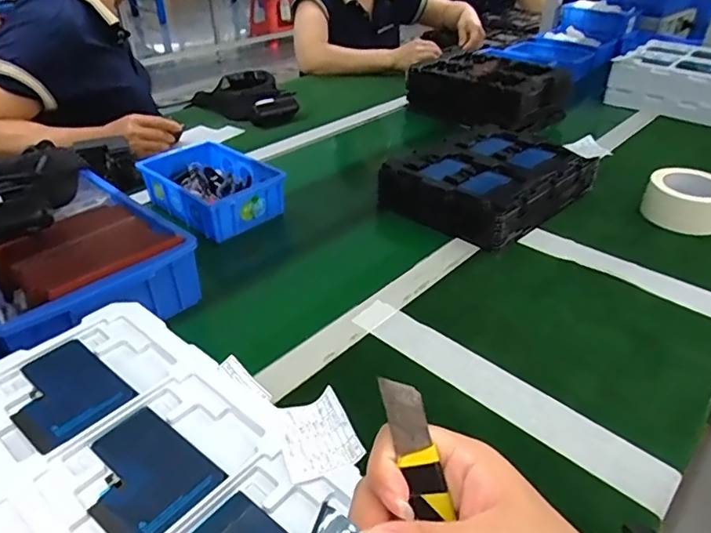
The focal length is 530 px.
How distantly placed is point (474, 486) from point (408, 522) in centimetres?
3.6

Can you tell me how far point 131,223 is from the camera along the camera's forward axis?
0.622 meters

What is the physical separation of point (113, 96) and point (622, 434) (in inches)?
42.39

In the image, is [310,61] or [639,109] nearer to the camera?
[639,109]

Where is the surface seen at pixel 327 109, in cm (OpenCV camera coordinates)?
(-7.2, -40.4, 136.7)

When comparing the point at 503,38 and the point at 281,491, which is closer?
the point at 281,491

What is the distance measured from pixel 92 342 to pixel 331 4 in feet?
4.183

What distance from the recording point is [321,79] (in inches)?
53.52

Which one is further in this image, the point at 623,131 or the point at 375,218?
the point at 623,131

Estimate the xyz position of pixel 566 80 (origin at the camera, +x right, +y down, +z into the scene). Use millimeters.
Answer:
(455, -402, 1141)

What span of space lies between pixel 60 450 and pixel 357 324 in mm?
312

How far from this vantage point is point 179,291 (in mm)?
588

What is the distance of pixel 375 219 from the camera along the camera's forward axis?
2.734ft

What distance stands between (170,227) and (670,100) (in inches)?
41.93

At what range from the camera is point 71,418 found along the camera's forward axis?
36.5cm

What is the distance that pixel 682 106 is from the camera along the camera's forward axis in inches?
43.48

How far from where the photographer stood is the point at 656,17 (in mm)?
1433

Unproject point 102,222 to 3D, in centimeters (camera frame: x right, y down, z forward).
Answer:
(-29.3, -5.0, 62.0)

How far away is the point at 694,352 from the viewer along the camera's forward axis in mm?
545

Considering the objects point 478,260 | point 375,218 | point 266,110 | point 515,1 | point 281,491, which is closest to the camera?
point 281,491

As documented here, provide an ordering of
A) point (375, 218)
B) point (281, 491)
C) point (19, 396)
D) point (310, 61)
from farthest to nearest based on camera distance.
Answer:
point (310, 61), point (375, 218), point (19, 396), point (281, 491)

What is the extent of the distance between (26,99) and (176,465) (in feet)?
2.739

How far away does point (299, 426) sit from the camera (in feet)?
1.181
